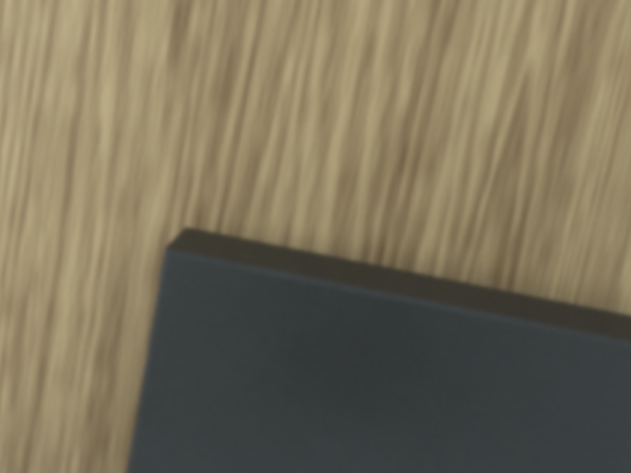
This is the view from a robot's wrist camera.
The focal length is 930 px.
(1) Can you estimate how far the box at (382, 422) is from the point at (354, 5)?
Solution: 0.073 meters or so.
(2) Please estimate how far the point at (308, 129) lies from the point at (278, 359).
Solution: approx 0.044 meters
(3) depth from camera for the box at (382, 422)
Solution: The camera is 0.154 meters from the box at (382, 422).
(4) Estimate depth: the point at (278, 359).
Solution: The camera is 0.152 meters from the point at (278, 359).
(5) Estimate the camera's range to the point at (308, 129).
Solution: 0.170 meters from the camera.
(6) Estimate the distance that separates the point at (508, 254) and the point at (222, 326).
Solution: I get 0.056 meters.
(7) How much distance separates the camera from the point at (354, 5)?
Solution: Maybe 0.166 meters.
